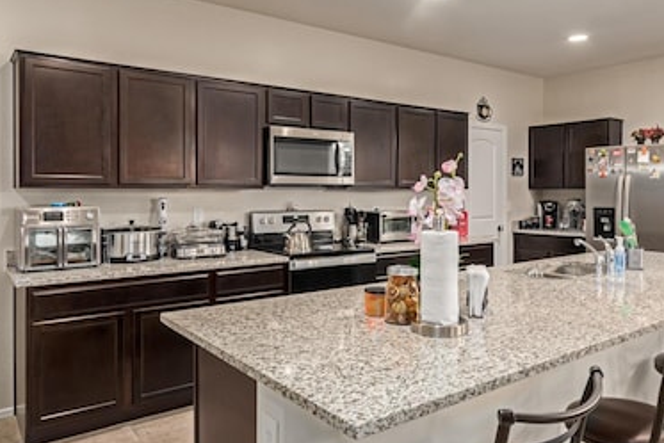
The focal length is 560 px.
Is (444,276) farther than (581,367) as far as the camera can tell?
No

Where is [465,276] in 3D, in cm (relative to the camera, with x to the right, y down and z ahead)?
(53, 22, 222)

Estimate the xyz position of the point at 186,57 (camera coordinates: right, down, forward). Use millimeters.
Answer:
(-1085, -1229, 4188)

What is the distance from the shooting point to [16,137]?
3371mm

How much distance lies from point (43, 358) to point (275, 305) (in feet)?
5.30

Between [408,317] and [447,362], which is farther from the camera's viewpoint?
[408,317]

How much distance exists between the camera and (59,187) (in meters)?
3.53

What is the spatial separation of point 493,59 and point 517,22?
1394 millimetres

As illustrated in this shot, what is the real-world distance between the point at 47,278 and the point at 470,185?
14.5ft

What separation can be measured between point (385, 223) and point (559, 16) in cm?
229

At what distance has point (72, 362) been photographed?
3220 mm

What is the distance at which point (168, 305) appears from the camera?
3.50 meters

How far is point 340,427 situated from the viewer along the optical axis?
3.83ft

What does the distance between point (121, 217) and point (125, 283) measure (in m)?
0.78

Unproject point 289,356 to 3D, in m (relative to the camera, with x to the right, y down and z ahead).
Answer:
(-0.12, 0.37, 1.59)

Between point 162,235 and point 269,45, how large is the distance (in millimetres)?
1808

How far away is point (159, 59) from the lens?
13.3 feet

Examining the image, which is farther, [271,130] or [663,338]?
[271,130]

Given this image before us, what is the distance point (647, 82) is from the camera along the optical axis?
5854 mm

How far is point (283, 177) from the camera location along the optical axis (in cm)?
440

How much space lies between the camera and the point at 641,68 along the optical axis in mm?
5903

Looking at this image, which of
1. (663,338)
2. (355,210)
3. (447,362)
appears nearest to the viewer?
(447,362)

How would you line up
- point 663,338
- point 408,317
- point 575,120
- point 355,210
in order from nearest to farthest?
point 408,317, point 663,338, point 355,210, point 575,120
